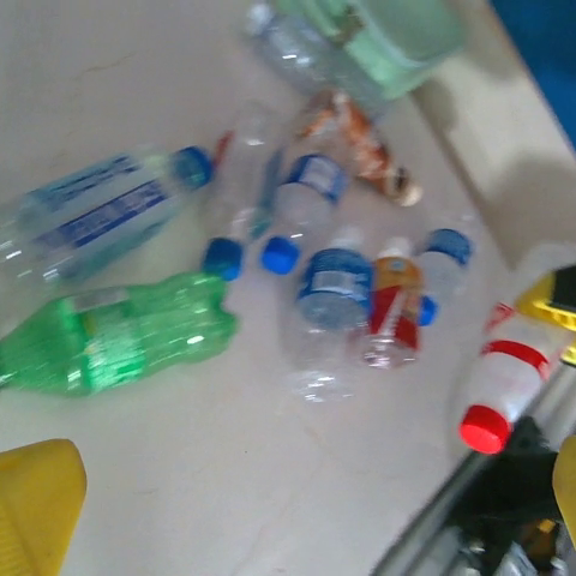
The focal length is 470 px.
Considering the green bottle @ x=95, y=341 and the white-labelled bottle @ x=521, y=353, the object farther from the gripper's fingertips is the white-labelled bottle.
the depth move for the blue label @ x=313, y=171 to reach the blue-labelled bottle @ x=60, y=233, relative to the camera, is closer
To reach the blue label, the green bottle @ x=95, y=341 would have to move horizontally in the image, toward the right.
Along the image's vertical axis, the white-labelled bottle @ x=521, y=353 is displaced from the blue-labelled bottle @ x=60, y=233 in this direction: down.
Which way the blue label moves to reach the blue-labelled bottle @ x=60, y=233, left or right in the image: left.
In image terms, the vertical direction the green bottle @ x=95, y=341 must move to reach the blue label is up.
